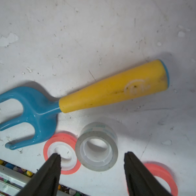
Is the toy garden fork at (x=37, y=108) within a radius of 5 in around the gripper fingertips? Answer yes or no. yes
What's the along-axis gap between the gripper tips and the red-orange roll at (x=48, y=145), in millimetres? 37
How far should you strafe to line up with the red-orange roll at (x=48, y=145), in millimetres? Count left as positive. 56
